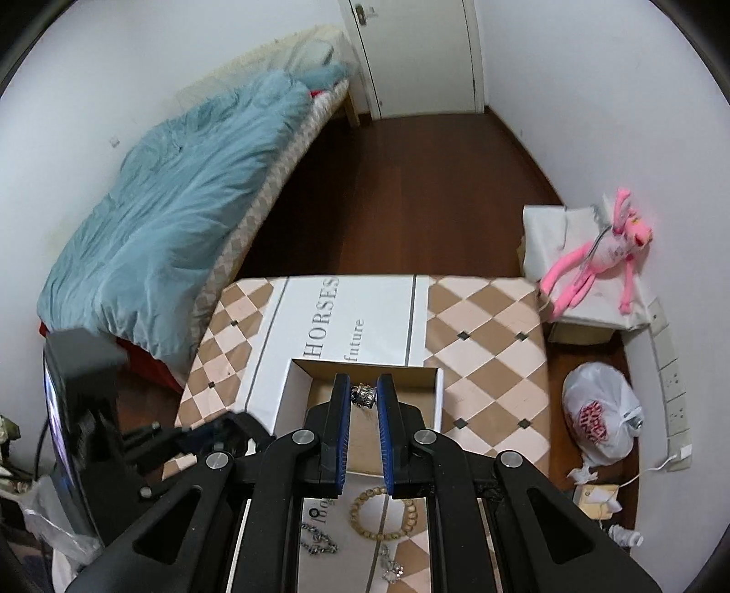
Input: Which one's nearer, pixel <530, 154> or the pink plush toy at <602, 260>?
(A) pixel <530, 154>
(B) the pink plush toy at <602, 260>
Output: B
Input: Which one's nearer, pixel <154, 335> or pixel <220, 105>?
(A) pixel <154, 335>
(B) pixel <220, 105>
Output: A
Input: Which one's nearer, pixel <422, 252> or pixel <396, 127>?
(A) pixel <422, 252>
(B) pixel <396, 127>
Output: A
